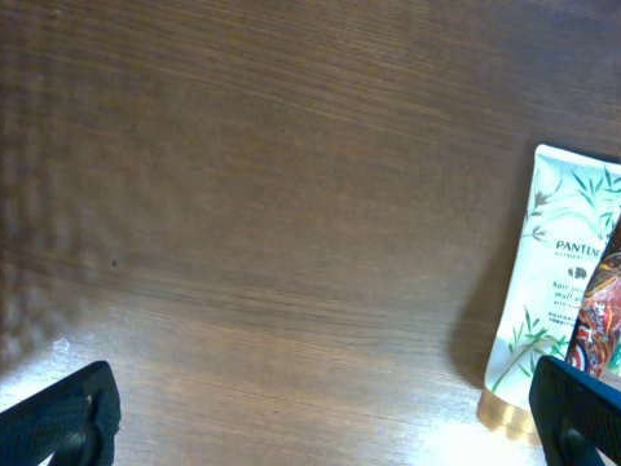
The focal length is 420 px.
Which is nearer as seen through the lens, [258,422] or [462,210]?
[462,210]

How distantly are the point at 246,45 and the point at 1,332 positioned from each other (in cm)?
30.1

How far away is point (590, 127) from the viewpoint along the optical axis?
0.983 ft

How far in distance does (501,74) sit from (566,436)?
27.9 centimetres

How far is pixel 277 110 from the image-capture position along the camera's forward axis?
1.005ft

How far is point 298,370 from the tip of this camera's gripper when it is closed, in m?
0.265

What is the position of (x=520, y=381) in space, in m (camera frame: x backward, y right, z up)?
(-0.301, 0.155, -0.109)

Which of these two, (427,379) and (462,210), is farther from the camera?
(427,379)

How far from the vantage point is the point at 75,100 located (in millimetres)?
310

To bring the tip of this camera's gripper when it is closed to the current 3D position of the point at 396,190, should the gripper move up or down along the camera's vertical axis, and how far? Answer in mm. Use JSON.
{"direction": "up", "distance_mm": 66}

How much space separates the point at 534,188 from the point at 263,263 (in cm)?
21.1

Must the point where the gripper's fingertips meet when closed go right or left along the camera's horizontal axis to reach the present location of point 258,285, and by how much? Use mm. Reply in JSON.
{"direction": "left", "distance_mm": 44}

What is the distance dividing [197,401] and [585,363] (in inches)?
12.15

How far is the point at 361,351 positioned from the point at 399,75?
21.5 centimetres

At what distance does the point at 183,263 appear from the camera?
332mm

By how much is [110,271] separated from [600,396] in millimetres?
336

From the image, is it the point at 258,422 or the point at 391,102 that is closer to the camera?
the point at 391,102

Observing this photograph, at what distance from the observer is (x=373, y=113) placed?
0.998 ft

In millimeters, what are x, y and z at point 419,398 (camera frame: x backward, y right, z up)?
(-349, 92, -139)

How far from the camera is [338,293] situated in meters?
0.333

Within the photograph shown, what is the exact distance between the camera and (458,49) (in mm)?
293

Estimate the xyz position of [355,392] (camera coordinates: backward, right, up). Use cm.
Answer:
(-35.0, 3.8, -13.4)

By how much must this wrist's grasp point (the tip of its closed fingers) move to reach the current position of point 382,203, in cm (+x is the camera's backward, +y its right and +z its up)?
(-22.2, 5.2, 5.6)

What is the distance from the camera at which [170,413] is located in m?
0.360

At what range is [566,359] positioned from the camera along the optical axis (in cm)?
30.5
